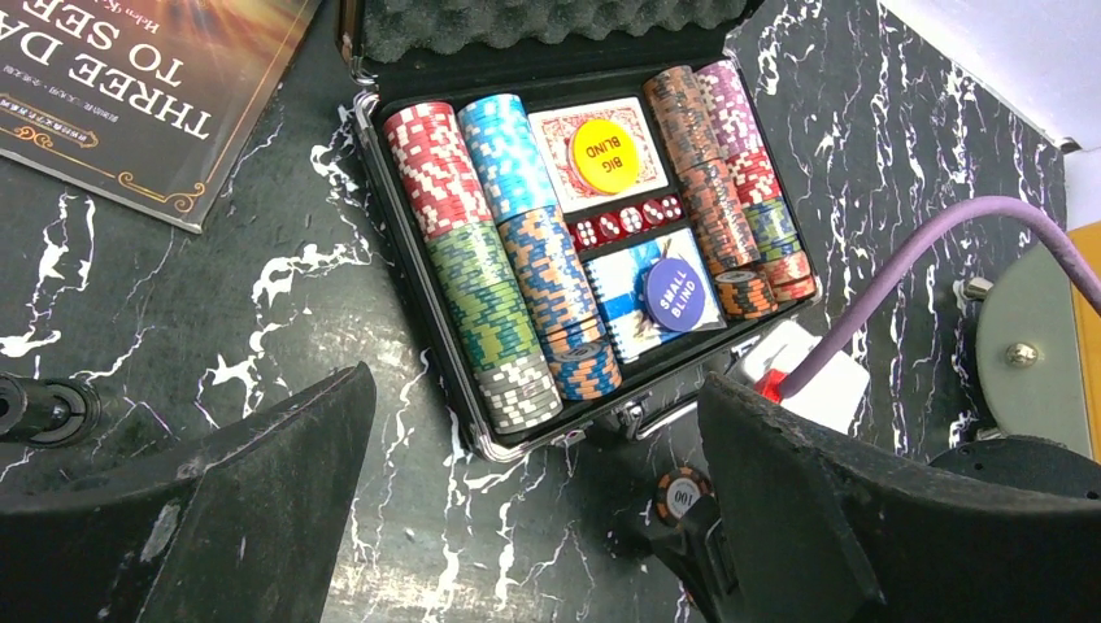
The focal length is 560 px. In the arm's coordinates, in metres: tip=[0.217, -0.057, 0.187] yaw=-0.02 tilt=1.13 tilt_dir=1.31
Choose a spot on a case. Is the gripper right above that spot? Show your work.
Case: pixel (571, 59)
Going straight down, the gripper lands at: (387, 406)
Error right in the image ≈ 0.091 m
Error up in the image ≈ 0.213 m
Image right, in the arm's axes = (cos(yaw), sin(yaw)) = (cos(-0.02), sin(-0.02)) = (1.000, -0.020)
Image up, in the arm's axes = (-sin(yaw), cos(yaw)) = (0.020, 1.000)
Move = error right · image right + error up · image up = 0.091 · (1.000, -0.020) + 0.213 · (0.020, 1.000) = (0.095, 0.211) m
Target = tip + move = (0.217, -0.057) + (0.095, 0.211) = (0.312, 0.154) m
Distance to move = √(0.095² + 0.211²) = 0.231 m
Lined up (within 0.02 m)? 0.231 ≥ 0.02, so no
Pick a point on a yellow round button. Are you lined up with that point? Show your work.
Yellow round button: pixel (601, 146)
Going straight down, the gripper lands at: (387, 406)
Error right in the image ≈ 0.116 m
Error up in the image ≈ 0.162 m
Image right, in the arm's axes = (cos(yaw), sin(yaw)) = (cos(-0.02), sin(-0.02)) = (1.000, -0.020)
Image up, in the arm's axes = (-sin(yaw), cos(yaw)) = (0.020, 1.000)
Move = error right · image right + error up · image up = 0.116 · (1.000, -0.020) + 0.162 · (0.020, 1.000) = (0.119, 0.160) m
Target = tip + move = (0.217, -0.057) + (0.119, 0.160) = (0.336, 0.103) m
Distance to move = √(0.119² + 0.160²) = 0.199 m
Lined up (within 0.02 m)? 0.199 ≥ 0.02, so no
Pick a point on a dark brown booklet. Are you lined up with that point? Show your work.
Dark brown booklet: pixel (139, 78)
Going straight down, the gripper lands at: (387, 406)
Error right in the image ≈ -0.129 m
Error up in the image ≈ 0.151 m
Image right, in the arm's axes = (cos(yaw), sin(yaw)) = (cos(-0.02), sin(-0.02)) = (1.000, -0.020)
Image up, in the arm's axes = (-sin(yaw), cos(yaw)) = (0.020, 1.000)
Move = error right · image right + error up · image up = -0.129 · (1.000, -0.020) + 0.151 · (0.020, 1.000) = (-0.126, 0.154) m
Target = tip + move = (0.217, -0.057) + (-0.126, 0.154) = (0.091, 0.097) m
Distance to move = √((-0.126)² + 0.154²) = 0.199 m
Lined up (within 0.02 m)? 0.199 ≥ 0.02, so no
